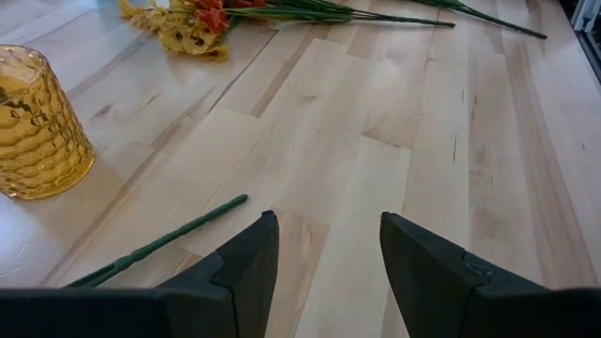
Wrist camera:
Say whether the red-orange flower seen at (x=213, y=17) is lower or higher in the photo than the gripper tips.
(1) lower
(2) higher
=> 2
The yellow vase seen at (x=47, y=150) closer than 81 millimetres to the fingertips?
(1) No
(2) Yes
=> 1
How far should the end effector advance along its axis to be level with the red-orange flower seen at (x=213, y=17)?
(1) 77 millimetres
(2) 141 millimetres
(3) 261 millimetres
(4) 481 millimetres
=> 3
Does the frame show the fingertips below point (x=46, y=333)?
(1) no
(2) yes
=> 1
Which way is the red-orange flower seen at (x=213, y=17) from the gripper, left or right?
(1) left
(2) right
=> 1
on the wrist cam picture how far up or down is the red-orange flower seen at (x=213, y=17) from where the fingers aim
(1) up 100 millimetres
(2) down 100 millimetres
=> 1
